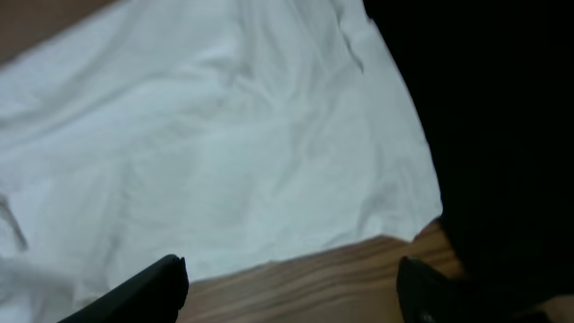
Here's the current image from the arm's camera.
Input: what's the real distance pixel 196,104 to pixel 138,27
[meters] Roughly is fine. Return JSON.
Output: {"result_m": 0.08}
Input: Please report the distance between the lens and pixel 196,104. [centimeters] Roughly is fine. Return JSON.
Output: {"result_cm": 29}
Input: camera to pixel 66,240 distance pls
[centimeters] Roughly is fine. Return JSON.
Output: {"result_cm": 38}
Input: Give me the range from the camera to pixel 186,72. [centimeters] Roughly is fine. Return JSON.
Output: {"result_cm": 28}
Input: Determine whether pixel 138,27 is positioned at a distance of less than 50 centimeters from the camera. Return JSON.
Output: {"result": true}
